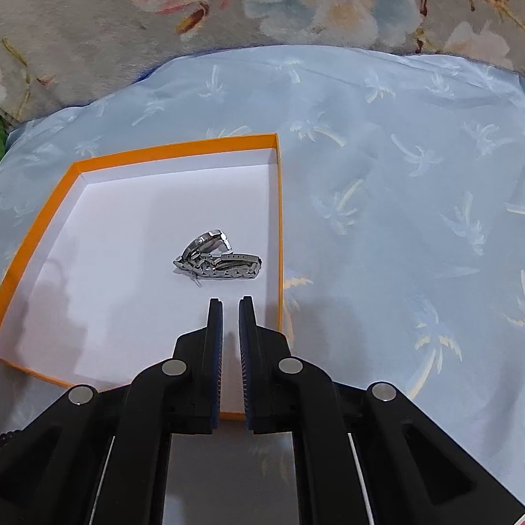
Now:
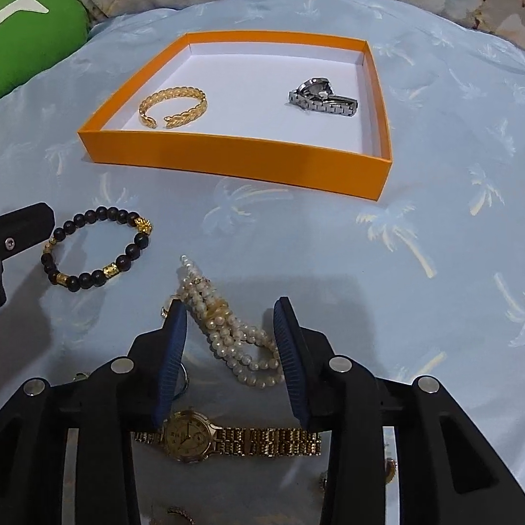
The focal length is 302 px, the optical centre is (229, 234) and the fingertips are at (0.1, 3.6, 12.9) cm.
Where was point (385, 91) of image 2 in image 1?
[304, 209]
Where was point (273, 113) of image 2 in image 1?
[160, 289]
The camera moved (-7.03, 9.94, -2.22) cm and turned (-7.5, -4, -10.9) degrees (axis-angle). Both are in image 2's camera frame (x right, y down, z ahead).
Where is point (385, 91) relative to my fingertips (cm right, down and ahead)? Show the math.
In image 1: (304, 209)
Lens distortion: too large to triangulate
Estimated depth ≈ 23.5 cm
Right of the camera ≈ 14.7 cm
Down from the camera ≈ -13.6 cm
From the fingertips = (right, down, depth) - fingertips = (14.7, -13.6, 23.5) - (0.1, 3.6, 12.9) = (14.6, -17.2, 10.6) cm
Is that point where the fingertips would close? no
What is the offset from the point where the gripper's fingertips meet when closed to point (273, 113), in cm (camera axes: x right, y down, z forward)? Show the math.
In image 1: (160, 289)
Lens distortion: too large to triangulate
Estimated depth ≈ 22.7 cm
Right of the camera ≈ 3.5 cm
Down from the camera ≈ -9.8 cm
From the fingertips = (right, down, depth) - fingertips = (3.5, -9.8, 22.7) - (0.1, 3.6, 12.9) = (3.4, -13.4, 9.8) cm
Is that point where the fingertips would close? no
